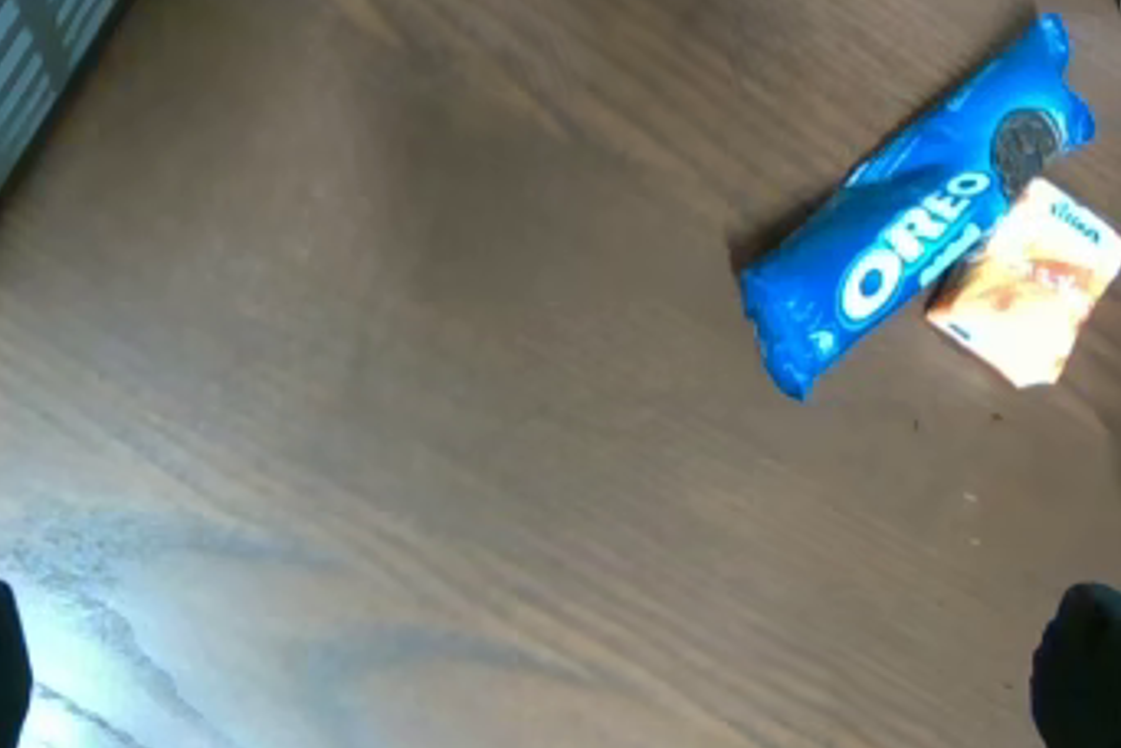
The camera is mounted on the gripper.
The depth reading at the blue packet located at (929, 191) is 41 cm.
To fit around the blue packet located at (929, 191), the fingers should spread 5 cm.
